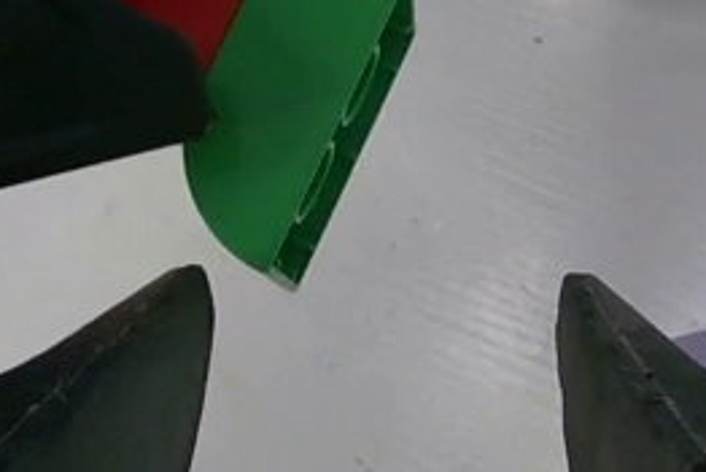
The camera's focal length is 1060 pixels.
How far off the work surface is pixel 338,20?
around 13.3 cm
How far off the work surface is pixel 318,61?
around 13.4 cm
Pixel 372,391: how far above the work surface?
around 0.0 cm
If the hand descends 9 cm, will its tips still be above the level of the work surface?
yes
